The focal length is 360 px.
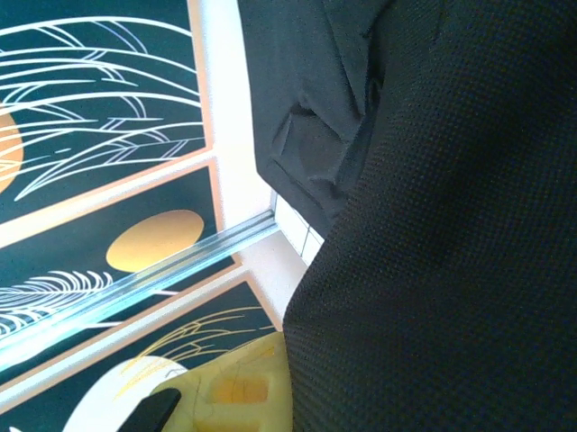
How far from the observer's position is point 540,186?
0.083 metres

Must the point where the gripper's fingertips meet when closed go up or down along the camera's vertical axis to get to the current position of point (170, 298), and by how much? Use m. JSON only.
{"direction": "down", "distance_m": 0.121}

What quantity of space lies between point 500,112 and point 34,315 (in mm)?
736

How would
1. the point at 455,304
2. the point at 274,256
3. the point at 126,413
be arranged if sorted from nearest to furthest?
the point at 455,304, the point at 126,413, the point at 274,256

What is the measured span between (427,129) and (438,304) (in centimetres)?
4.0

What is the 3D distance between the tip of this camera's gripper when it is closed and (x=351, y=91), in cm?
15.6

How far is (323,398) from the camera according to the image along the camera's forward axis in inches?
2.40

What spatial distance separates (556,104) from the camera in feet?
0.275

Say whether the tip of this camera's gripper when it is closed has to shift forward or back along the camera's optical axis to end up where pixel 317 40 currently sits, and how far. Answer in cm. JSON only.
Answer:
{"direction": "forward", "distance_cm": 11.6}

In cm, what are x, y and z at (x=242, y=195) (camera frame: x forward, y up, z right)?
(68.2, 4.6, -8.6)

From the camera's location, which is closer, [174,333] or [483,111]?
[483,111]

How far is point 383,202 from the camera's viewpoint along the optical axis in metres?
0.086

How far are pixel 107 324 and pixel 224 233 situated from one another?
28.0 centimetres

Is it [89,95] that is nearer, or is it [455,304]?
[455,304]

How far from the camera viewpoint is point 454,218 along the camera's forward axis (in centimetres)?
8.5

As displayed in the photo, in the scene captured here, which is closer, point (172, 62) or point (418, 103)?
point (418, 103)

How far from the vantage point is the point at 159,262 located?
703mm

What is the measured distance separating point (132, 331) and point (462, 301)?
2.303 ft

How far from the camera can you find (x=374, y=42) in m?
0.180

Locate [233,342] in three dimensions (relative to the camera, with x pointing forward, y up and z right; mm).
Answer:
(669, -231, -104)

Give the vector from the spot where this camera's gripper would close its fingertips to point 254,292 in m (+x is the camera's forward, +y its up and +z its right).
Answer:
(0.630, -0.112, -0.070)

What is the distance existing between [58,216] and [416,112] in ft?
1.686

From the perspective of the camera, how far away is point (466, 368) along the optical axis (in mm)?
58

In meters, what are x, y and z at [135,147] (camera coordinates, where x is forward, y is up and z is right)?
(0.457, 0.094, -0.197)

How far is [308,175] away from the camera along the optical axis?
26.7 cm

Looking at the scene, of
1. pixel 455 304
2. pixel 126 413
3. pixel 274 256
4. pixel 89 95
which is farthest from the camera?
pixel 274 256

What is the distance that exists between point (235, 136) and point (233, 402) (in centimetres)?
50.9
